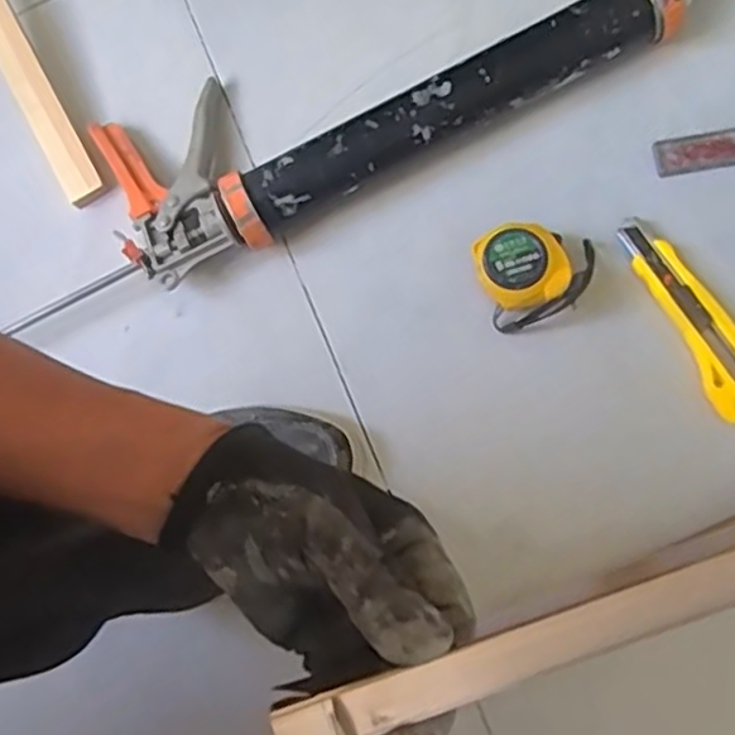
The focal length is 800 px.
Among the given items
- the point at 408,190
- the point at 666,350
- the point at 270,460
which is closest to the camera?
the point at 270,460

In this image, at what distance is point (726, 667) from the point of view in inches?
21.19

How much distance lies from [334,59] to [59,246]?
287mm

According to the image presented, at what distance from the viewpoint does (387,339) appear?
622mm

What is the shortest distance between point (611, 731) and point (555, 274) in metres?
0.302

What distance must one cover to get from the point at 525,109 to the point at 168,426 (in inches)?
16.22

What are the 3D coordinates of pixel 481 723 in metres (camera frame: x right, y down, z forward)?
(0.076, 0.237, 0.559)

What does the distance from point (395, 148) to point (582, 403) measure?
0.766 ft

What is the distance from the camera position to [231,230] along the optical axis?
0.605m

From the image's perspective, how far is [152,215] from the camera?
637 millimetres

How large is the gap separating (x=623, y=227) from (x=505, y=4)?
0.227 metres

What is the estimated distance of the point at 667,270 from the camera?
0.581 m

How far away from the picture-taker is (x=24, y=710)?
0.599 m

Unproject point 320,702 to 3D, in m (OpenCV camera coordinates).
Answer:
(-0.016, 0.112, 0.279)

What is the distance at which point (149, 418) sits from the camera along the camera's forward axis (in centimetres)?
33.0

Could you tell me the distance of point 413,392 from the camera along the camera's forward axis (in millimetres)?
613

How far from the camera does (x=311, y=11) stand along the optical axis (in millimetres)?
690

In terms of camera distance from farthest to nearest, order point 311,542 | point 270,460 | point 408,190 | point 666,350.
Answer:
point 408,190 → point 666,350 → point 270,460 → point 311,542

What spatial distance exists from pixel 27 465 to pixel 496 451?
0.365 m

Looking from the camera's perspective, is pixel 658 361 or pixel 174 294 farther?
pixel 174 294

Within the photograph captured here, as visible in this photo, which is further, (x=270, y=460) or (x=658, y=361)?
(x=658, y=361)

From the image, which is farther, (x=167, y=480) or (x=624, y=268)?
(x=624, y=268)

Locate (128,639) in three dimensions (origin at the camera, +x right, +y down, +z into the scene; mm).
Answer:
(-182, 206, 619)
